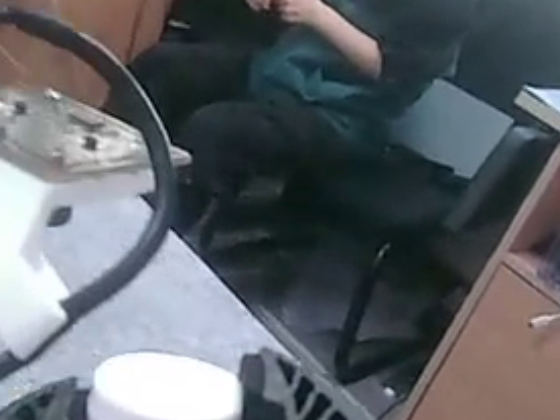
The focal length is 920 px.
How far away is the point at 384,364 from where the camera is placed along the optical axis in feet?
5.119

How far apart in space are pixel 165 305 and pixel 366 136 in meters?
0.877

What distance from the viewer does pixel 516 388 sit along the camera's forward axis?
115.3cm

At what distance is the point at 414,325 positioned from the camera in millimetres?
1714

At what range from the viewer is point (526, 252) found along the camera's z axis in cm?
115.0

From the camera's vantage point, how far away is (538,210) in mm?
1122

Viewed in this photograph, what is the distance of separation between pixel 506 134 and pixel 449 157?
198 mm

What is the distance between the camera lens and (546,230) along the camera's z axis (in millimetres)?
1139

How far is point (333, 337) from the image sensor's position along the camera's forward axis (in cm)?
157.5

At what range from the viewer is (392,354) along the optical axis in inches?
62.74

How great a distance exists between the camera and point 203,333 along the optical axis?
0.601 m

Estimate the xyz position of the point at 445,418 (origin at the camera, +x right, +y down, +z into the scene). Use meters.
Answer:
(0.218, 0.277, 1.228)

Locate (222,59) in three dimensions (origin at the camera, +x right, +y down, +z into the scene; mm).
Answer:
(-97, -251, 1552)

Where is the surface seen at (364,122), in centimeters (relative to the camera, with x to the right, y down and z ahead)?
(12.9, -13.4, 143.7)
